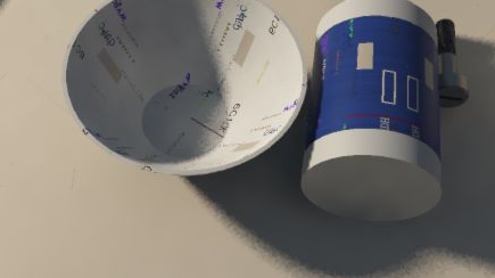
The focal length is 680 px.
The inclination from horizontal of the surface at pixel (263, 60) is 54°.
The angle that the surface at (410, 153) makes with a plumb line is 70°.
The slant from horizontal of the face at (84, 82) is 57°.
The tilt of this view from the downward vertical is 32°.
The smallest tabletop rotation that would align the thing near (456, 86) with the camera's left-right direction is 83°.
